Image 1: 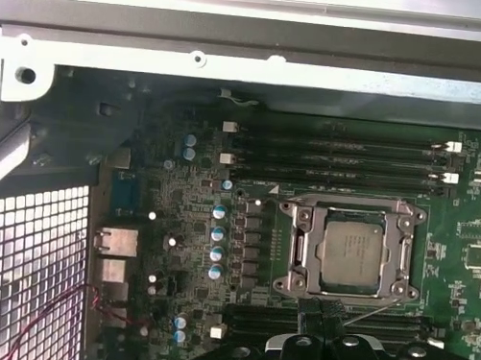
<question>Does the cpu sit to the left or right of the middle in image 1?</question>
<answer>right</answer>
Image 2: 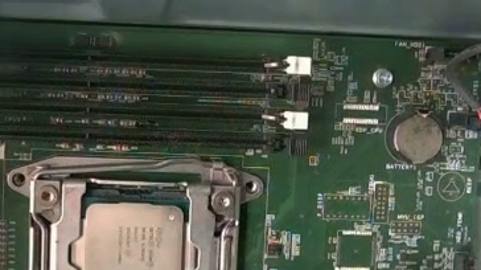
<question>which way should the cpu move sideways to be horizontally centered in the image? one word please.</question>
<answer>right</answer>
